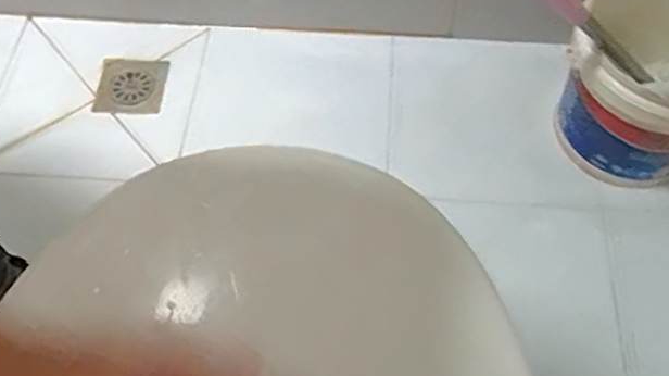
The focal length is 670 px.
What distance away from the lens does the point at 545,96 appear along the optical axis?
100.6 centimetres

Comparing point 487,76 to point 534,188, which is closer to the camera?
point 534,188

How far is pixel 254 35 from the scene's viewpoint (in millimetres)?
1119

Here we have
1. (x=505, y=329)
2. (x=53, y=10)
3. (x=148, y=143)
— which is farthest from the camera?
(x=53, y=10)

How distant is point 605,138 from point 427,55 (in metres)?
0.32

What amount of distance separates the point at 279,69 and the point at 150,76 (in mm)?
211

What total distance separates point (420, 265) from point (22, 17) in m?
0.99

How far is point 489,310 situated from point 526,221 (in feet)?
1.77

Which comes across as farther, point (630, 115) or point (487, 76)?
point (487, 76)

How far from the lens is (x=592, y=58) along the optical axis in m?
0.80

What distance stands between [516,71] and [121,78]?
2.083ft

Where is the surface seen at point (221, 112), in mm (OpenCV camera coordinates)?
(-178, -119, 1056)

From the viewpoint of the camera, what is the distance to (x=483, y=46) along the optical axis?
3.556 feet

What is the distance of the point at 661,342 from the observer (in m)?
0.82

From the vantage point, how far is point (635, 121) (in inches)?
31.85

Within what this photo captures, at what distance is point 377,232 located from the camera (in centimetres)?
43.1

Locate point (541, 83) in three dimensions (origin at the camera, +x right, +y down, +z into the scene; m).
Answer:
(0.323, -0.163, 1.025)

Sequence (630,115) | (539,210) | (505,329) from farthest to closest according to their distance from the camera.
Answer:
(539,210)
(630,115)
(505,329)

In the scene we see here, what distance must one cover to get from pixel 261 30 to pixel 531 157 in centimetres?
49.9

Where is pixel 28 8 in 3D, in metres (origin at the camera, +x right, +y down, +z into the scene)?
(-0.519, -0.306, 1.147)

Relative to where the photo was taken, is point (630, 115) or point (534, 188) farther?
point (534, 188)

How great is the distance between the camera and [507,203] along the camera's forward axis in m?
0.93

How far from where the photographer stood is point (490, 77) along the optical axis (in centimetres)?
104.2
